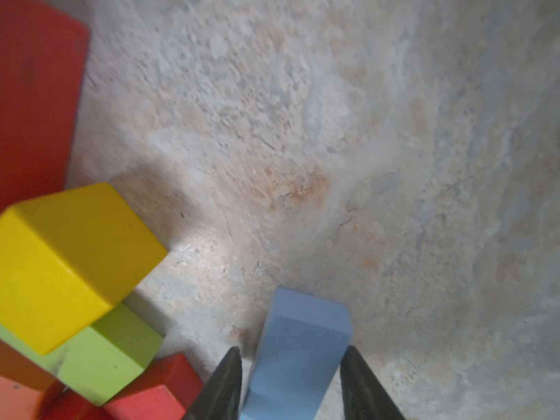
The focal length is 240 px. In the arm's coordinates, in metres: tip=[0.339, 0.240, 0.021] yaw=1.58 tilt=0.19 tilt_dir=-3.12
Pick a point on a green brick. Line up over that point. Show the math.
Green brick: pixel (110, 349)
Going straight down, the gripper lands at: (292, 357)
Gap right in the picture ≈ -0.066 m
Gap up in the picture ≈ 0.010 m
Picture right, in the arm's axes = (cos(yaw), sin(yaw)) = (cos(1.58), sin(1.58)) = (-0.009, 1.000)
Picture up, in the arm's axes = (-sin(yaw), cos(yaw)) = (-1.000, -0.009)
Move = gap right · picture right + gap up · picture up = -0.066 · (-0.009, 1.000) + 0.010 · (-1.000, -0.009) = (-0.009, -0.066) m
Target = tip + move = (0.339, 0.240) + (-0.009, -0.066) = (0.330, 0.174) m
Length of the move = √((-0.009)² + (-0.066)²) = 0.067 m
Already lined up (within 0.02 m)? 0.067 ≥ 0.02, so no
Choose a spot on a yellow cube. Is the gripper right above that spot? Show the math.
Yellow cube: pixel (55, 262)
Going straight down, the gripper lands at: (292, 357)
Gap right in the picture ≈ -0.059 m
Gap up in the picture ≈ 0.050 m
Picture right, in the arm's axes = (cos(yaw), sin(yaw)) = (cos(1.58), sin(1.58)) = (-0.009, 1.000)
Picture up, in the arm's axes = (-sin(yaw), cos(yaw)) = (-1.000, -0.009)
Move = gap right · picture right + gap up · picture up = -0.059 · (-0.009, 1.000) + 0.050 · (-1.000, -0.009) = (-0.049, -0.059) m
Target = tip + move = (0.339, 0.240) + (-0.049, -0.059) = (0.290, 0.181) m
Length of the move = √((-0.049)² + (-0.059)²) = 0.077 m
Lined up (within 0.02 m)? 0.077 ≥ 0.02, so no
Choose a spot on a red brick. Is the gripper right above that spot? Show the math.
Red brick: pixel (20, 90)
Going straight down, the gripper lands at: (292, 357)
Gap right in the picture ≈ -0.067 m
Gap up in the picture ≈ 0.088 m
Picture right, in the arm's axes = (cos(yaw), sin(yaw)) = (cos(1.58), sin(1.58)) = (-0.009, 1.000)
Picture up, in the arm's axes = (-sin(yaw), cos(yaw)) = (-1.000, -0.009)
Move = gap right · picture right + gap up · picture up = -0.067 · (-0.009, 1.000) + 0.088 · (-1.000, -0.009) = (-0.087, -0.068) m
Target = tip + move = (0.339, 0.240) + (-0.087, -0.068) = (0.252, 0.172) m
Length of the move = √((-0.087)² + (-0.068)²) = 0.110 m
Lined up (within 0.02 m)? 0.110 ≥ 0.02, so no
